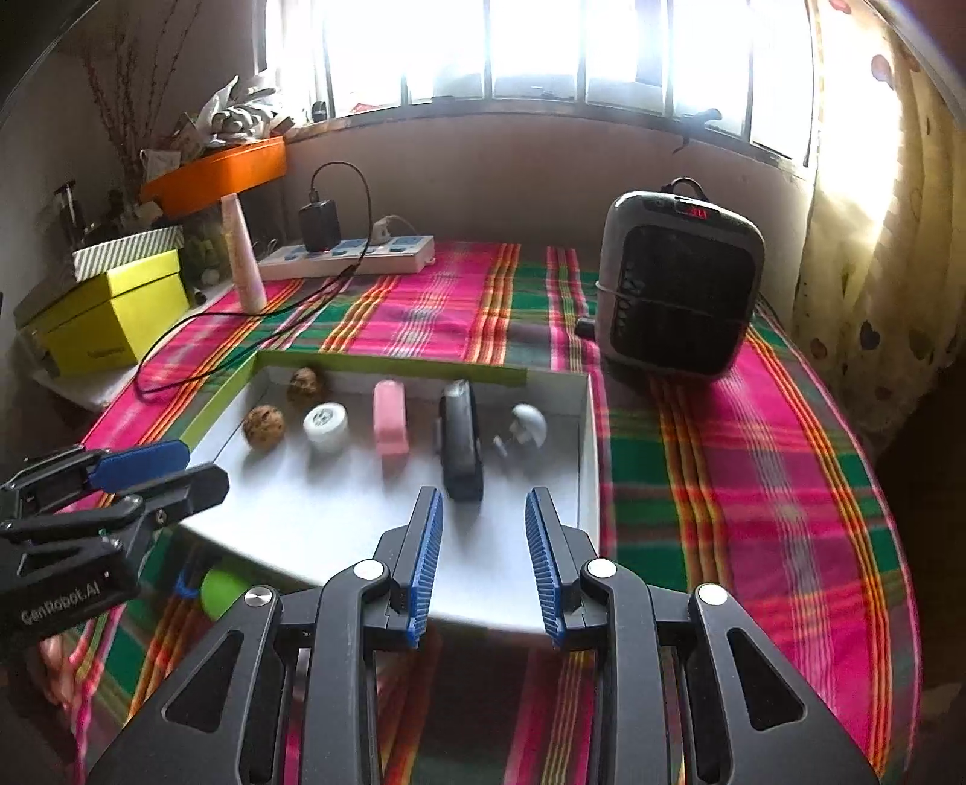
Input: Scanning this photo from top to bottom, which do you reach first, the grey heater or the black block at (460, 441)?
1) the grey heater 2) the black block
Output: 1
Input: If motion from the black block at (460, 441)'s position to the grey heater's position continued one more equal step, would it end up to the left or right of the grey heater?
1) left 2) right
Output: 2
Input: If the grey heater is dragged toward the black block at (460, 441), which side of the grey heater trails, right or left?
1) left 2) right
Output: 2
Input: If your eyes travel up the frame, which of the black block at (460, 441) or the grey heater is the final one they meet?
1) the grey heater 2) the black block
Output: 1
